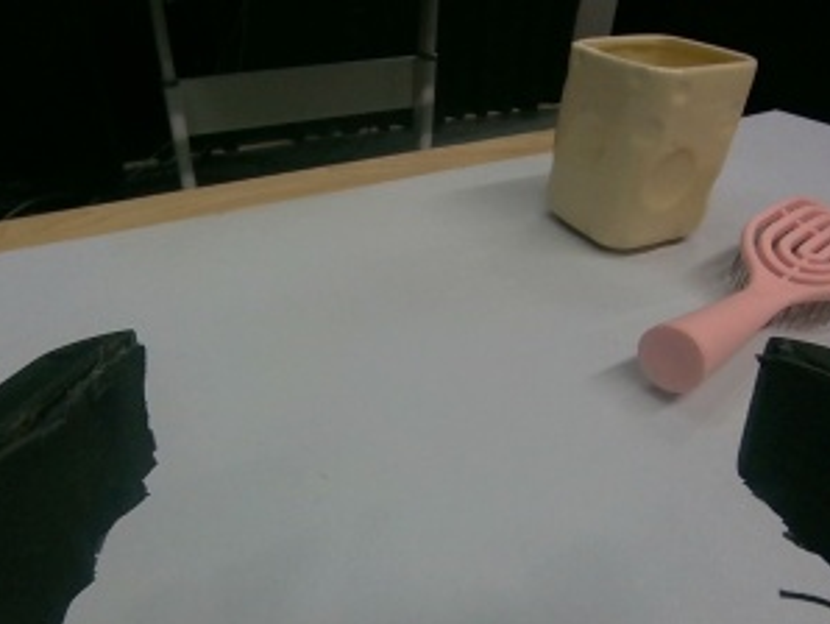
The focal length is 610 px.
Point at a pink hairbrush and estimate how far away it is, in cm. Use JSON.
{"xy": [820, 260], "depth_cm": 31.6}
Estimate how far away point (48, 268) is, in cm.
34.7
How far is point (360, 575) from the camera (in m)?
0.20
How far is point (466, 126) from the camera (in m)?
2.38
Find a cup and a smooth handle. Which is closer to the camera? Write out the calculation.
Cup: at (655, 90), depth ≈ 31.5 cm
Smooth handle: at (689, 344), depth ≈ 25.2 cm
Compare the depths: 25.2 < 31.5
Closer: smooth handle
